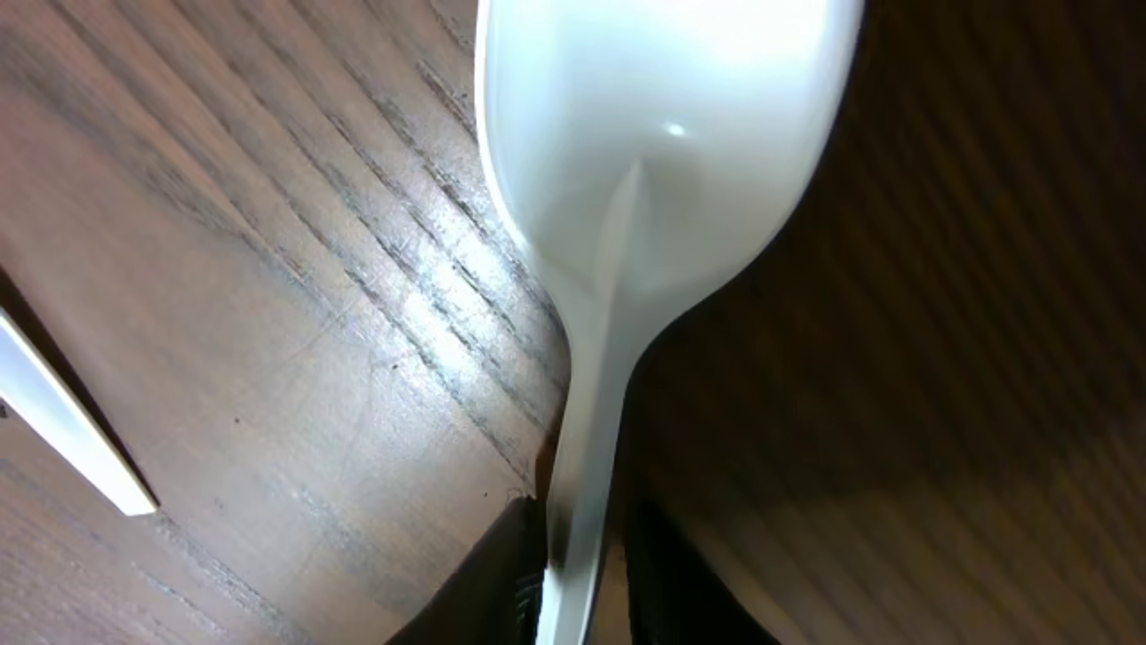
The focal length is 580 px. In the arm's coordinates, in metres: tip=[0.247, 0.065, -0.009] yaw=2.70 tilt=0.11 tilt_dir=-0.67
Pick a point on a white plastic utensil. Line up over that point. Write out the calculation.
White plastic utensil: pixel (658, 101)
Going straight down, the gripper lands at: (576, 508)
Offset right in the picture ~ 0.009 m
Offset up in the picture ~ 0.065 m
Picture right, in the arm's axes = (cos(yaw), sin(yaw)) = (cos(2.70), sin(2.70)) = (-0.904, 0.427)
Picture up, in the arm's axes = (-sin(yaw), cos(yaw)) = (-0.427, -0.904)
Move = offset right * picture right + offset up * picture up = 0.009 * (-0.904, 0.427) + 0.065 * (-0.427, -0.904) = (-0.036, -0.055) m
Target = tip + move = (0.247, 0.065) + (-0.036, -0.055) = (0.211, 0.010) m
Length of the move = sqrt((-0.036)**2 + (-0.055)**2) = 0.066 m
Lined up before the move (within 0.02 m)? 0.066 >= 0.02, so no
